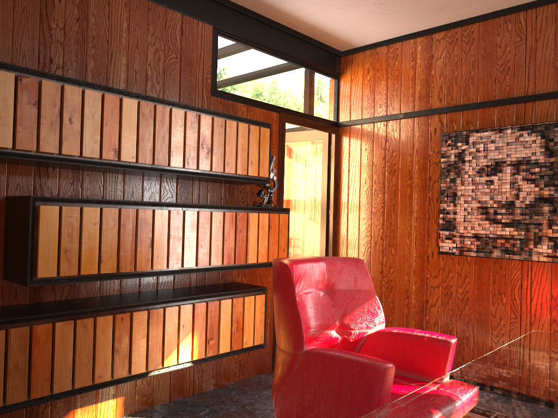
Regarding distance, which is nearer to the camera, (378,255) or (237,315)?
(237,315)

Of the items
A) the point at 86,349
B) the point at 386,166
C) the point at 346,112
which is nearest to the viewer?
the point at 86,349

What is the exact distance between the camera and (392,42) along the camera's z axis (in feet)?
12.5

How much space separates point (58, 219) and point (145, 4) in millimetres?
1409

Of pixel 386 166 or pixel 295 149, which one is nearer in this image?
pixel 386 166

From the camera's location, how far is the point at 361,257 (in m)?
3.96

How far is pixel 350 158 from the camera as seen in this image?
4066mm

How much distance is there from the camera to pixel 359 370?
166cm

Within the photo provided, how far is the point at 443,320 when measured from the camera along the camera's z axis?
347cm

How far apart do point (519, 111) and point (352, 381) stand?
7.67ft

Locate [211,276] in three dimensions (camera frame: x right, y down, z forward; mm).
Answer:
(-440, 443, 3158)

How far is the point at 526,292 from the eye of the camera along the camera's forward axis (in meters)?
3.10

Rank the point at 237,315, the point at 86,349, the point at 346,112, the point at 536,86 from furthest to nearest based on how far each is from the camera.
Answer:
the point at 346,112
the point at 536,86
the point at 237,315
the point at 86,349

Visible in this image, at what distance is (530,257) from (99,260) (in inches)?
99.8

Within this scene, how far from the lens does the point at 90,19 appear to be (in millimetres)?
2548

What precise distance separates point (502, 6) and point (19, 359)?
3.44 metres

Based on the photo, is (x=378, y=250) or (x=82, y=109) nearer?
(x=82, y=109)

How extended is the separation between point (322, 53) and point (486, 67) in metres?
1.29

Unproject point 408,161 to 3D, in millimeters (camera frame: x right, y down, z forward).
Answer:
(993, -360, 3694)

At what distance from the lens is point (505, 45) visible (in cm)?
323

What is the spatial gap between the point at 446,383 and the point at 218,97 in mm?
2314

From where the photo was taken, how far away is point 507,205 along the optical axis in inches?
123

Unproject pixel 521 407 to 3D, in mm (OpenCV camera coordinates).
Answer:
(669, 547, 1331)
